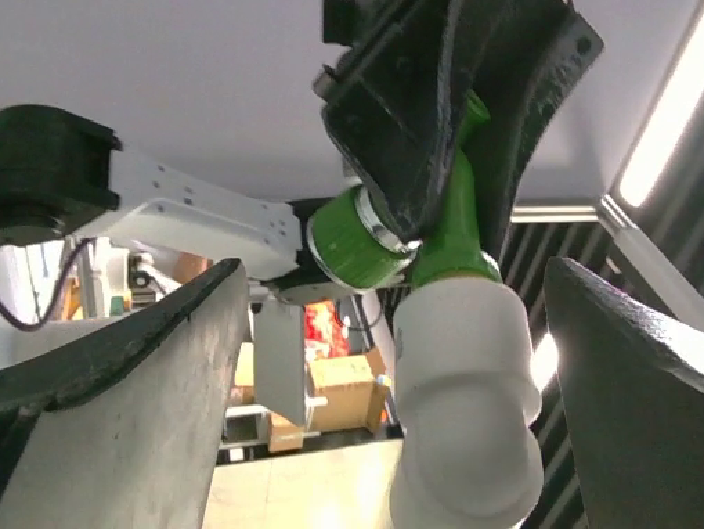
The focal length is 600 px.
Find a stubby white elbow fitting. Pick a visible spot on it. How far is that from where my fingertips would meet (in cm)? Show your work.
Where the fingertips would meet: pixel (395, 269), depth ≈ 14.9 cm
Stubby white elbow fitting: pixel (468, 479), depth ≈ 12.9 cm
Forward = object depth − fingertip depth = 12.9 − 14.9 = -2.0 cm
Right of the fingertips ≈ 1.6 cm
Down from the fingertips ≈ 4.4 cm
Straight-line distance = √(forward² + right² + down²) = √((-2.0)² + 1.6² + 4.4²) = 5.1 cm
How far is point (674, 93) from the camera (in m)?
2.31
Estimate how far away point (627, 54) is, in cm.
88.7
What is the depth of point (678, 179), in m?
2.31
